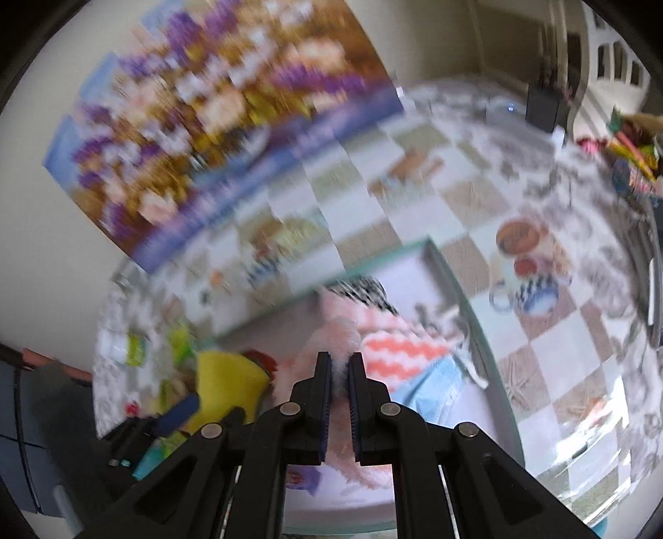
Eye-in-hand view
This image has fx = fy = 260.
In this image, the depth of the cloth at pixel column 397, row 353 is roughly 16.3 cm.
In this image, the depth of the spot at column 418, row 174 is roughly 27.5 cm.
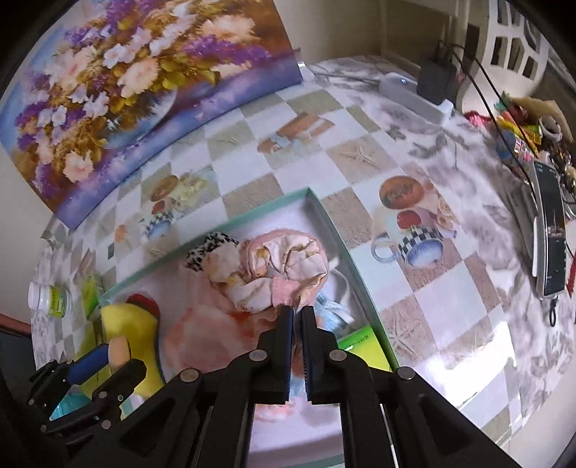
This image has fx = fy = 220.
In this image, the depth of the bundled pink cloth at pixel column 278, row 266 is roughly 12.9 cm.
In this image, the depth of the spot at column 246, row 187 is roughly 24.4 cm.
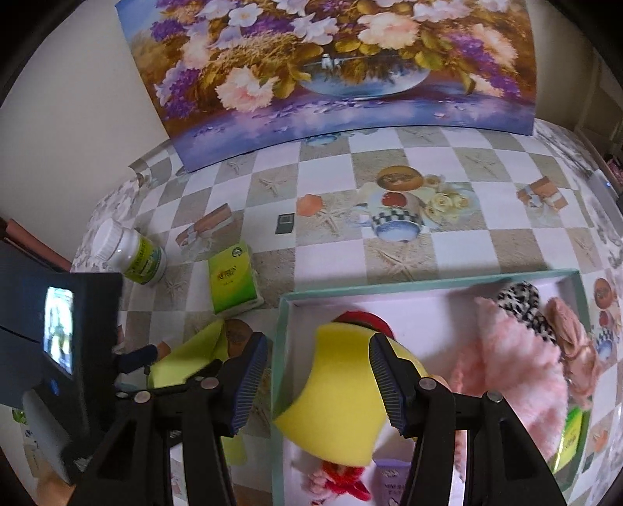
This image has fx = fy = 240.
In this image, the depth of the flower painting at pixel column 331, row 78 is roughly 22.8 cm.
In this image, the depth of the teal box at pixel column 280, row 350 is roughly 18.2 cm.
